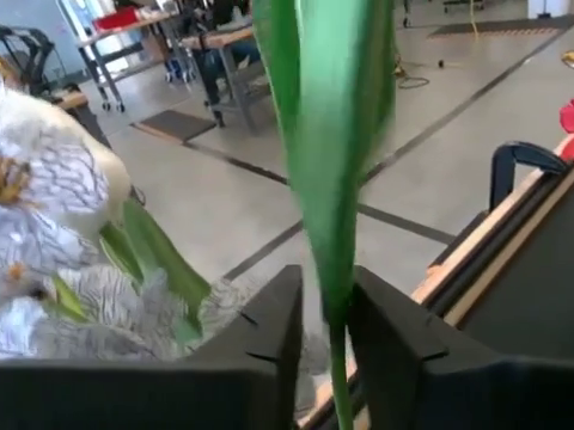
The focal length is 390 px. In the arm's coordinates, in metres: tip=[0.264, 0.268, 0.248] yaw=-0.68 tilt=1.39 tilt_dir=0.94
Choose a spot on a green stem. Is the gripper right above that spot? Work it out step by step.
Green stem: pixel (325, 179)
Where the gripper would land: (328, 285)
Gap right in the picture ~ 0.007 m
Gap up in the picture ~ -0.007 m (as if seen from straight overhead; perspective puts the point's pixel above the landing spot)
Picture right, in the arm's axes = (cos(yaw), sin(yaw)) = (cos(-0.68), sin(-0.68)) = (0.778, -0.629)
Picture up, in the arm's axes = (-sin(yaw), cos(yaw)) = (0.629, 0.778)
Move = gap right * picture right + gap up * picture up = 0.007 * (0.778, -0.629) + (-0.007) * (0.629, 0.778) = (0.001, -0.010) m
New position = tip + move = (0.264, 0.268) + (0.001, -0.010) = (0.265, 0.258) m
Distance to move = sqrt(0.001**2 + (-0.010)**2) = 0.010 m
Lined up (within 0.02 m)? 0.010 < 0.02, so yes
